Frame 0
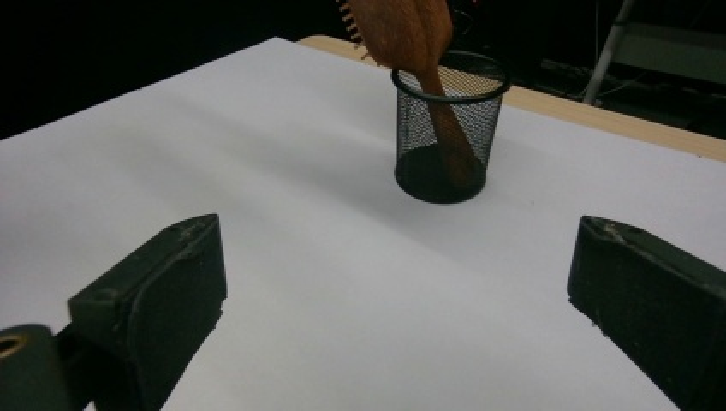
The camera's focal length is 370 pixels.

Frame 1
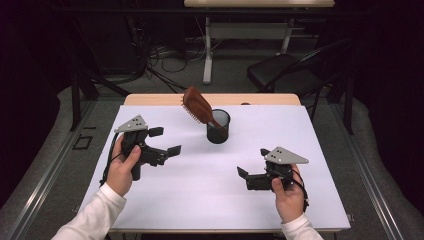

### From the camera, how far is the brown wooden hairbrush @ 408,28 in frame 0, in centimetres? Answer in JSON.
{"answer_cm": 26.6}

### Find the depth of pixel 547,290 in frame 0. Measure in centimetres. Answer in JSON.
{"answer_cm": 25.1}

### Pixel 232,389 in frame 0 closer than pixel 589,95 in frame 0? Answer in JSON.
{"answer": true}

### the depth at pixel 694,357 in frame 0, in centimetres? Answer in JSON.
{"answer_cm": 6.2}

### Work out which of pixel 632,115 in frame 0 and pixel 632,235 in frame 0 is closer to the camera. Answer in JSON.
{"answer": "pixel 632,235 in frame 0"}

